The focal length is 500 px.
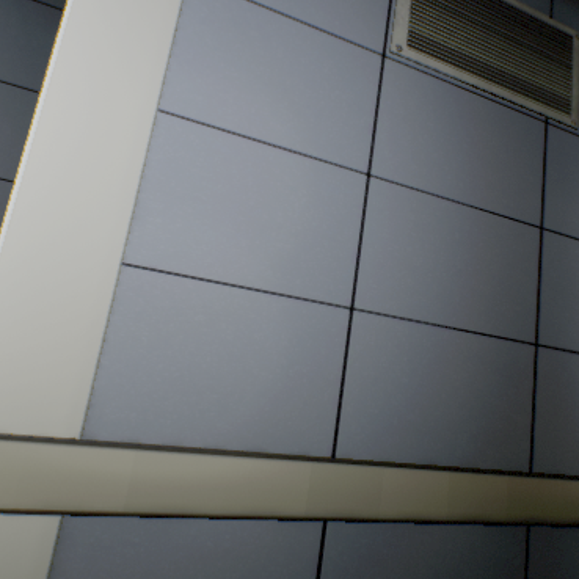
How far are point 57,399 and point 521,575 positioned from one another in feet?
5.46

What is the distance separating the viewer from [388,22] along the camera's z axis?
187 centimetres

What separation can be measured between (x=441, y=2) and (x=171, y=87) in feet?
3.87

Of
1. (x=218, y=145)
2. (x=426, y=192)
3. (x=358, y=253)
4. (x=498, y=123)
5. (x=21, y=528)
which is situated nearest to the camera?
(x=21, y=528)

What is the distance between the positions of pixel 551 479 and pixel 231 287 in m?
1.37

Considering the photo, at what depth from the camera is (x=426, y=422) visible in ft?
5.66

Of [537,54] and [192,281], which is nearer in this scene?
[192,281]

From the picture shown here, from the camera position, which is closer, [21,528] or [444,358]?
[21,528]

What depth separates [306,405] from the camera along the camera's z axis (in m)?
1.60

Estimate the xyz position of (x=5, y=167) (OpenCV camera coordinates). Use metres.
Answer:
(-1.36, -0.60, 2.58)

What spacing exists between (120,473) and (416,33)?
1.82 m

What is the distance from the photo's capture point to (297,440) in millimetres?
1582

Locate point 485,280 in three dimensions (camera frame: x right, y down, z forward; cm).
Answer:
(76, -4, 187)

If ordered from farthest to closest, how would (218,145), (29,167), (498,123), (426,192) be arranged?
1. (498,123)
2. (426,192)
3. (218,145)
4. (29,167)

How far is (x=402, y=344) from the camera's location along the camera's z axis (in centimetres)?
173

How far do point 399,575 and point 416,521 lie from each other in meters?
0.18

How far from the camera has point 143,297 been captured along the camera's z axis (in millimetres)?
1494

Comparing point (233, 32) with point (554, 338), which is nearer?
point (233, 32)

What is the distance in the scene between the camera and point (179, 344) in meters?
1.51

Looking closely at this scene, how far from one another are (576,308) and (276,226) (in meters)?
1.33

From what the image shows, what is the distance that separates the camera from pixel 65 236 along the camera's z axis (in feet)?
4.66

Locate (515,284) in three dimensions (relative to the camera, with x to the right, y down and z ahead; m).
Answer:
(0.90, -0.02, 1.91)

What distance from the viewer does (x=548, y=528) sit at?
1.83m
